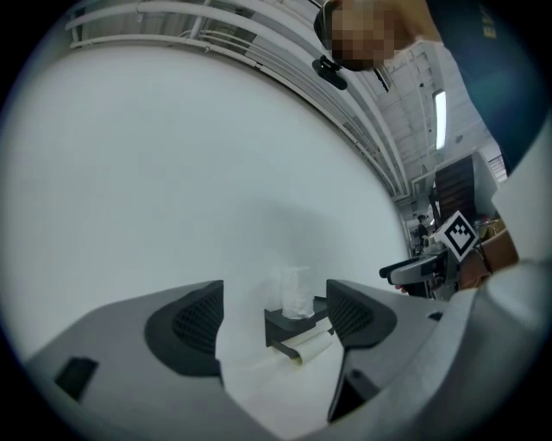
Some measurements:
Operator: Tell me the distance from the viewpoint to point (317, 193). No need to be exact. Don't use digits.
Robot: Fifty-three centimetres
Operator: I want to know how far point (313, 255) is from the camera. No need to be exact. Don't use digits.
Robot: Forty centimetres
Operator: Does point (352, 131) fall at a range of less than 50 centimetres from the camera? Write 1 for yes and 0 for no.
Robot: 0
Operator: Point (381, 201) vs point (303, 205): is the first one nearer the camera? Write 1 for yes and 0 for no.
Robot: 0
